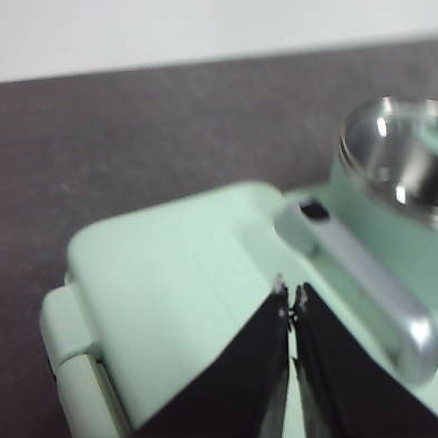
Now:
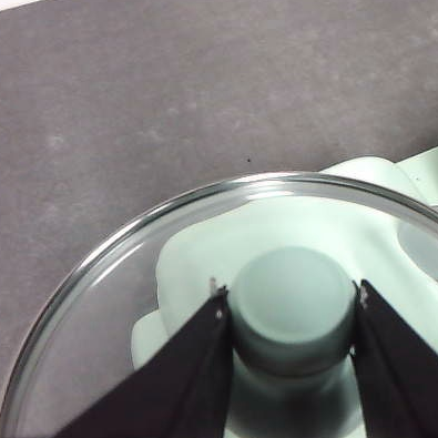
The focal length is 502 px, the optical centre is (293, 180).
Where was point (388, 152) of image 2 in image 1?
hidden
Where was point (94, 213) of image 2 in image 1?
[3, 245]
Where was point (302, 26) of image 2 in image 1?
[203, 117]
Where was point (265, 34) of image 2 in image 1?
[171, 121]
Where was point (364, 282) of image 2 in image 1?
moved
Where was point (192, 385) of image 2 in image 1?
on the gripper
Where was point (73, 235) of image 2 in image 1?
out of view
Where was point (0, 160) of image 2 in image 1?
out of view
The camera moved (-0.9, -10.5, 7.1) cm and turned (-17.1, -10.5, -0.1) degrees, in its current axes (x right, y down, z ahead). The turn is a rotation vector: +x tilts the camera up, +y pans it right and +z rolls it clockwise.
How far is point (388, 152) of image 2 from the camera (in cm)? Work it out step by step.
In image 1: hidden, so can't triangulate
Depth ≈ 43.6 cm
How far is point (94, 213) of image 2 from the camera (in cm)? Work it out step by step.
In image 1: (3, 245)
Lens distortion: small
With the camera's turn undone = (3, 245) rotated by (17.1, 10.5, 0.1) degrees = (114, 94)
Shift in y = 94 - 213 = -119 px
Pixels from centre = 94 - 180 = -86 px
Depth = (focal length * move down - pixels from centre * move ahead) / shift = (502 * (-10.5) - (-86) * 7.1) / (-119) = (-5271 - (-610.6)) / (-119) = -4660.4 / (-119) = 39.2 cm
